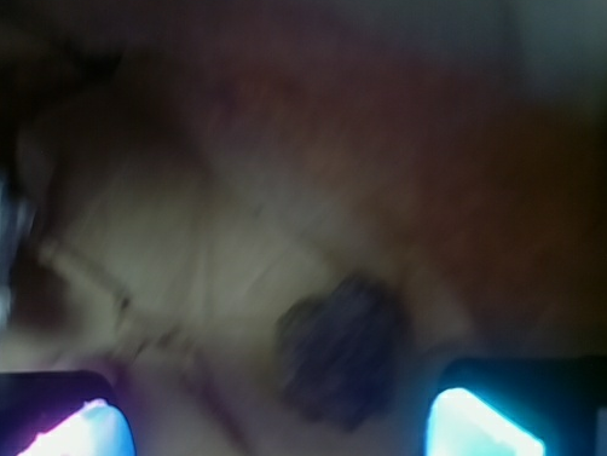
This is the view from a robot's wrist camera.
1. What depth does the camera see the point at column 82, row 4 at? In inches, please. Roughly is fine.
The depth is 5 in.
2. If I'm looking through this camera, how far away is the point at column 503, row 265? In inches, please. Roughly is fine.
5 in from the camera.
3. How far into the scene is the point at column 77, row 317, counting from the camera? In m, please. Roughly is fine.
Maybe 0.11 m.
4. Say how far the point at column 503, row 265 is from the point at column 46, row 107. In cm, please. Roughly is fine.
The distance is about 15 cm.
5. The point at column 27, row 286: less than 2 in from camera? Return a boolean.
False
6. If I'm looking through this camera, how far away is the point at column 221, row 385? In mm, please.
Looks like 113 mm.
